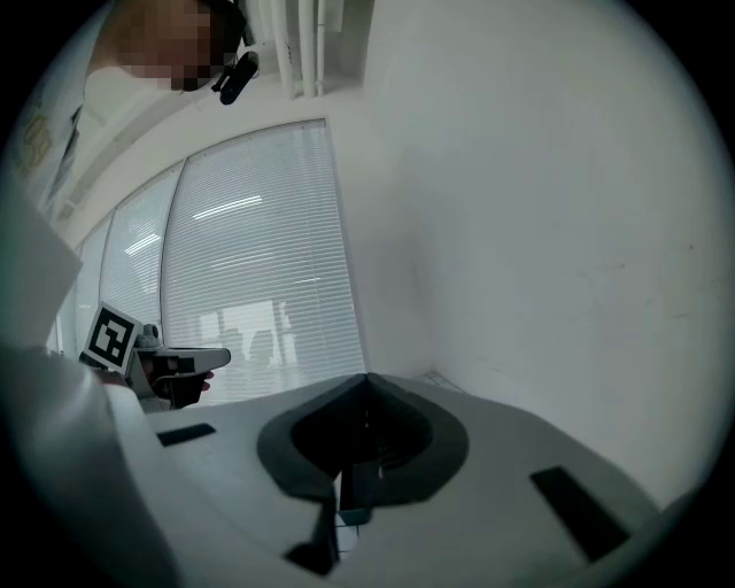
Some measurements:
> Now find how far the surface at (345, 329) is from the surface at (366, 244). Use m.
about 0.387 meters
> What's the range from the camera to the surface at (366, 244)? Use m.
about 0.759 meters
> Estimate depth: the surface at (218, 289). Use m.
about 0.681 meters
